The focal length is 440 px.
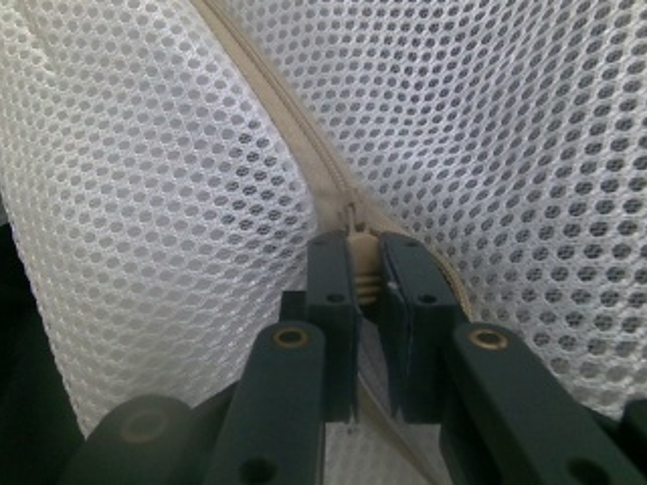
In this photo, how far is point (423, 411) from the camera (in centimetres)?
7.8

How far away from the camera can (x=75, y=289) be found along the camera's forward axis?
132 millimetres

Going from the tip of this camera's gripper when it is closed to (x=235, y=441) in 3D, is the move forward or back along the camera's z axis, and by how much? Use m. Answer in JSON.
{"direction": "back", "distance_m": 0.062}

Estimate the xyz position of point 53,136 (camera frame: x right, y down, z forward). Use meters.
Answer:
(-0.092, -0.036, 0.149)

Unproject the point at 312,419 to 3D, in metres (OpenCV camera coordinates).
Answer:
(-0.001, 0.021, 0.053)

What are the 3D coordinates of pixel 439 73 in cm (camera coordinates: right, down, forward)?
(4.3, -6.2, 16.2)

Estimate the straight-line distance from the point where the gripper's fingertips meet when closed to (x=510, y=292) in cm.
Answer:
3.9

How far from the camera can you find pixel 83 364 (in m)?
0.129

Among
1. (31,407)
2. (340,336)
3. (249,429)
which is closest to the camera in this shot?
(249,429)

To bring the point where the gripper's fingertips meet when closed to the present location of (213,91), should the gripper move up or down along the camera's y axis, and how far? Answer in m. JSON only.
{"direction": "up", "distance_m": 0.054}

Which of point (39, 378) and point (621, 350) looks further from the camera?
point (39, 378)

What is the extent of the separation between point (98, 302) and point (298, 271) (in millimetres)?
60

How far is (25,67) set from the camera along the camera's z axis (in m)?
0.156

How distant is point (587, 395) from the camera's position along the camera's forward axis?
9.2cm

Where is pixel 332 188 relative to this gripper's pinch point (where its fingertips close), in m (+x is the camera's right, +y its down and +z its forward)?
(-0.006, -0.023, 0.022)

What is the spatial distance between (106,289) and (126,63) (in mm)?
75

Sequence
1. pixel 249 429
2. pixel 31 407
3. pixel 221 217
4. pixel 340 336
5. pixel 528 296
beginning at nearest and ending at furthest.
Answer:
pixel 249 429 < pixel 340 336 < pixel 528 296 < pixel 221 217 < pixel 31 407

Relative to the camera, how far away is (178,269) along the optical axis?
5.14 inches

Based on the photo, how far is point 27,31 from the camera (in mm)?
159

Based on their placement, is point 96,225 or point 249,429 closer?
point 249,429

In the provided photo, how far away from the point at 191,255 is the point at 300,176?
41mm

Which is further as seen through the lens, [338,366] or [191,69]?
[191,69]

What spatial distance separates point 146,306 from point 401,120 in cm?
10.9

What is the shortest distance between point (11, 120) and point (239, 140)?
3.59 inches

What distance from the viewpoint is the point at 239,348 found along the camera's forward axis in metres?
0.129

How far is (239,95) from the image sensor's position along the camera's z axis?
139mm
